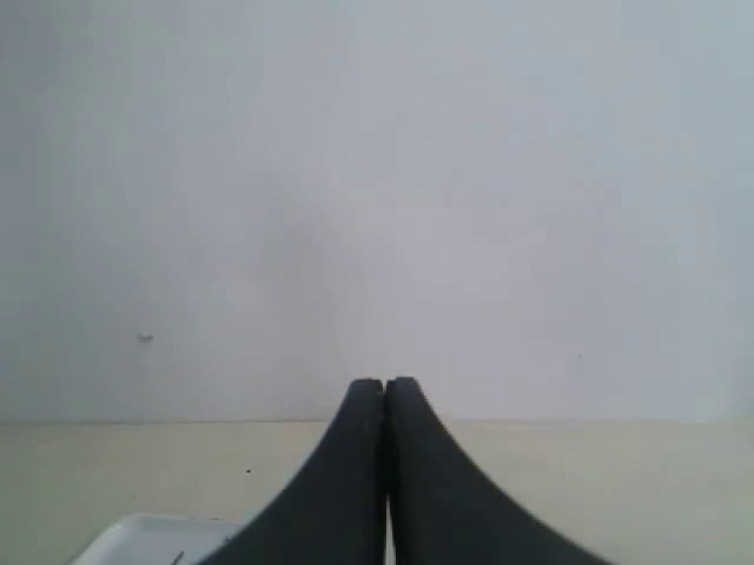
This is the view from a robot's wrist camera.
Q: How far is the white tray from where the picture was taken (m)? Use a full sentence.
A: Along the camera's viewing axis, the white tray is 0.565 metres out.
